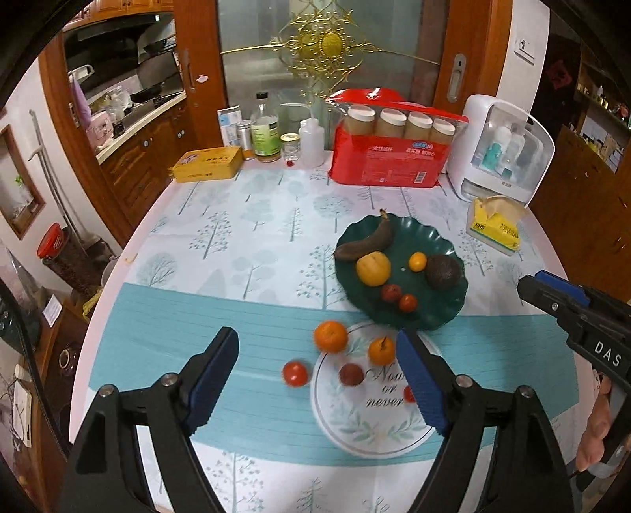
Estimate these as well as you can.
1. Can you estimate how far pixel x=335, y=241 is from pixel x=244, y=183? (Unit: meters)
The distance is about 0.282 m.
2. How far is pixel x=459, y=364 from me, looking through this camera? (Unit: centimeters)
Pixel x=459, y=364 sits about 30.2 cm away.
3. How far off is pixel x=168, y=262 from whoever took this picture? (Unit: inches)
Approximately 16.0 in.
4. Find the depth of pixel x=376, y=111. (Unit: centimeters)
39.8 cm.
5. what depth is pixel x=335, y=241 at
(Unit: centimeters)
44.0 cm from the camera.
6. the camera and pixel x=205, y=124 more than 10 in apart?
Yes.
